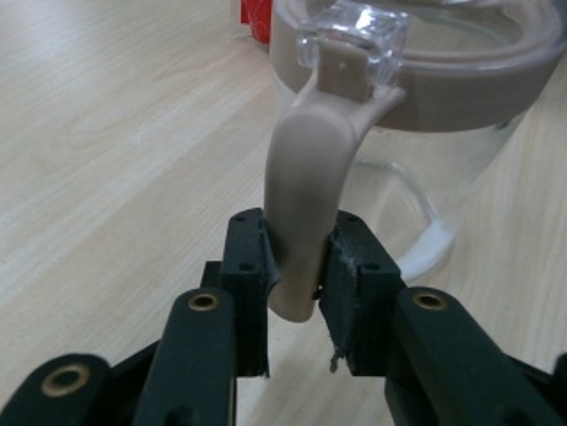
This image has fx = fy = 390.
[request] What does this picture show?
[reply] A black robotic gripper is holding the beige handle of a clear container over a light wooden surface.
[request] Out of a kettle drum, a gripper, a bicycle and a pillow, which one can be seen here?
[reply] Gripper
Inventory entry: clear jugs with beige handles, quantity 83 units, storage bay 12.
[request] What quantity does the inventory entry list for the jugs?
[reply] 83 units
[request] Give me the direct distance from point x=229, y=309 to the clasp at x=310, y=187. In cm, please. Just the number.
[reply] 3
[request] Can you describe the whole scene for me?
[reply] Two black gripper fingers close around a beige handle attached to a see-through container with a beige rim. It all sits on a pale wood-grain surface, and a bit of something red peeks in at the top edge.
